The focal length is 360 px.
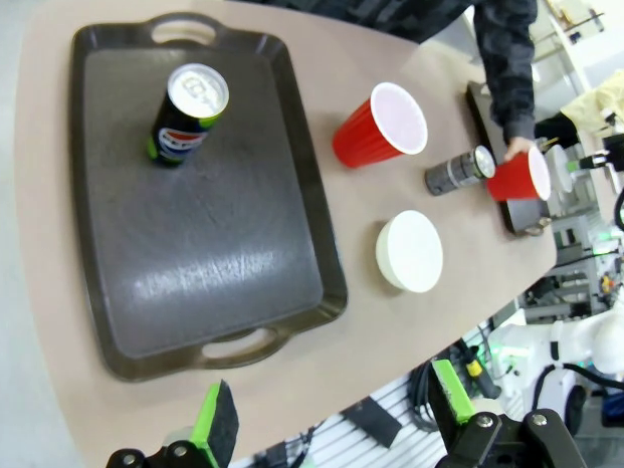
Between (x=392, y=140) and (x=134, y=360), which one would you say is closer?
(x=134, y=360)

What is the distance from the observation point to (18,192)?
0.27 meters

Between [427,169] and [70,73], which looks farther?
[427,169]

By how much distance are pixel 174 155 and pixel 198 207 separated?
0.07 m

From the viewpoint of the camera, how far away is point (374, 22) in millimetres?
631

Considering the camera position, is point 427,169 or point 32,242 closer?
point 32,242

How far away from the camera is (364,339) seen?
485mm

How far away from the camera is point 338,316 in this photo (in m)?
0.43

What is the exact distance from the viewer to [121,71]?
1.146 feet

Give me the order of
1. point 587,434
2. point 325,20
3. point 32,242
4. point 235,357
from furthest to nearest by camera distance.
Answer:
point 587,434, point 325,20, point 235,357, point 32,242

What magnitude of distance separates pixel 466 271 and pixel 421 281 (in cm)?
18.6

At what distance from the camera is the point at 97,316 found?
29.4 cm

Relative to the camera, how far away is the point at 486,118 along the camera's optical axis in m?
0.80

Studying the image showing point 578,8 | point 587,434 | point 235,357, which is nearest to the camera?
point 235,357

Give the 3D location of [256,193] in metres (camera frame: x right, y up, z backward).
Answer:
(-0.066, 0.048, -0.428)

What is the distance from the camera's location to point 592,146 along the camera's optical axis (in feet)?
6.11

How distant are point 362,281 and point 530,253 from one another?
1.907ft

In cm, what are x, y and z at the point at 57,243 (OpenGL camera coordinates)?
(-24.1, -0.8, -28.8)

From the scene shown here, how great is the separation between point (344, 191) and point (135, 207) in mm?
291

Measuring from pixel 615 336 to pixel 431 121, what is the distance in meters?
0.65

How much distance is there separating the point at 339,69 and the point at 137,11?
0.34 m

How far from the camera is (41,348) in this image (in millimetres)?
260

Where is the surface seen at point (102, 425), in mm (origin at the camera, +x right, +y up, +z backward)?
(-202, -185, -278)
